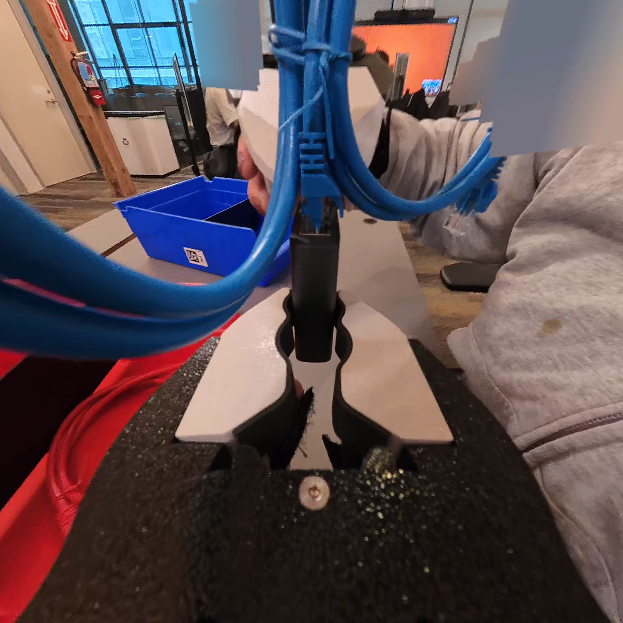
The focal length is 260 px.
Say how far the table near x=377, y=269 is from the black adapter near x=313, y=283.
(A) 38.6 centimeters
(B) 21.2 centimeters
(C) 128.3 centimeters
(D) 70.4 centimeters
(A) 38.6 centimeters
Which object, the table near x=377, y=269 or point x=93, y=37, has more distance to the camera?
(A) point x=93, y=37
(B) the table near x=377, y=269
(A) point x=93, y=37
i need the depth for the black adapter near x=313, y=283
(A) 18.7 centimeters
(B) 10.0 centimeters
(B) 10.0 centimeters
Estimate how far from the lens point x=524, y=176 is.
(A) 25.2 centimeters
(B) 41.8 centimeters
(A) 25.2 centimeters
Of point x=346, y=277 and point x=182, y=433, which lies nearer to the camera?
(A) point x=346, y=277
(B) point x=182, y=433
(B) point x=182, y=433
